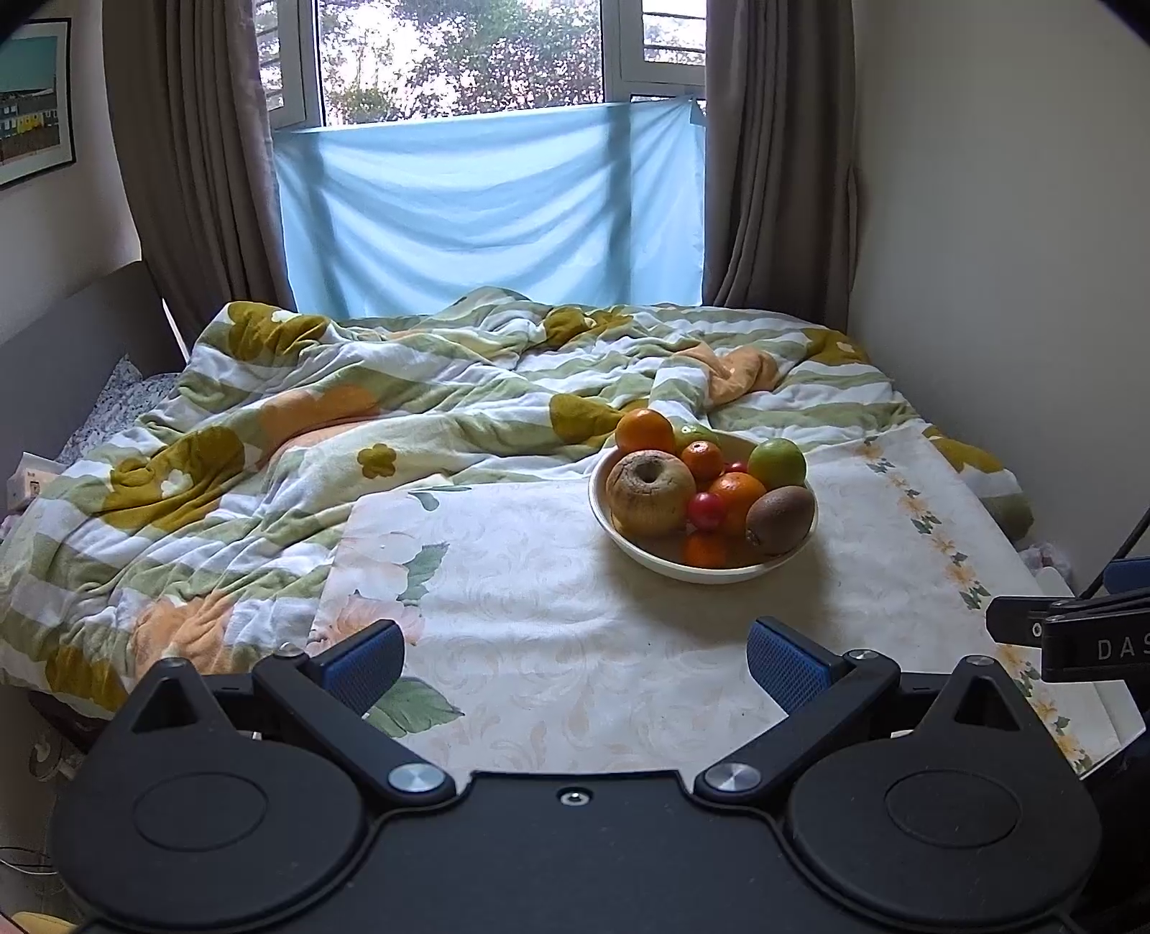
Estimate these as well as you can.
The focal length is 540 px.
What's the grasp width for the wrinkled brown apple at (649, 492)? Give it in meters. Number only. 0.071
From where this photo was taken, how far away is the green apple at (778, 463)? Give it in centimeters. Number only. 42.6
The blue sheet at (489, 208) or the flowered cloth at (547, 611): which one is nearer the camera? flowered cloth
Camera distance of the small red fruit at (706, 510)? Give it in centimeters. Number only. 39.2
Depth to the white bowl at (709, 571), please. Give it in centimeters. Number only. 36.9
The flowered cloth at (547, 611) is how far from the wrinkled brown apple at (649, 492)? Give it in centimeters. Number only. 11.7
